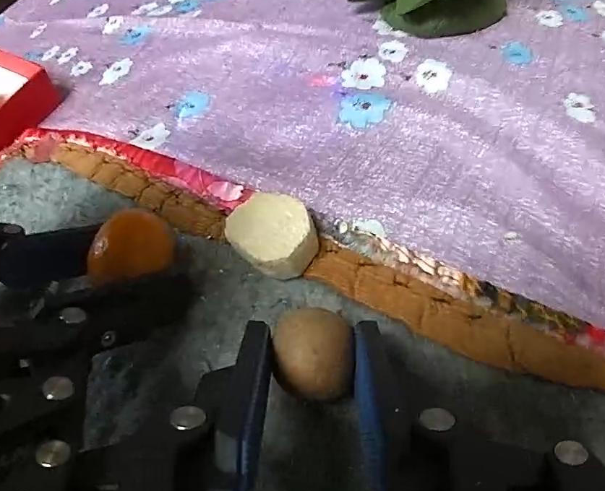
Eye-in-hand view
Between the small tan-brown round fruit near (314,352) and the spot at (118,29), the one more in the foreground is the small tan-brown round fruit near (314,352).
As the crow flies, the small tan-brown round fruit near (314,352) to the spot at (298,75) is 15.7 centimetres.
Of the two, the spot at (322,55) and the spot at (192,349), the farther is the spot at (322,55).
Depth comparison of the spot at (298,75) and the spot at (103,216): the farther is the spot at (298,75).
